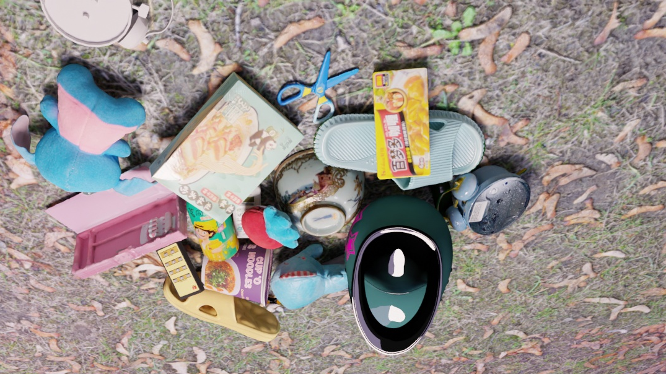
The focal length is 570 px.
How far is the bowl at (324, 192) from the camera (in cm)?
94.6
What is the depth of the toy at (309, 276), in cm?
107.9
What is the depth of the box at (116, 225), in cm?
96.8
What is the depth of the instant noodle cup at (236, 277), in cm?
106.6
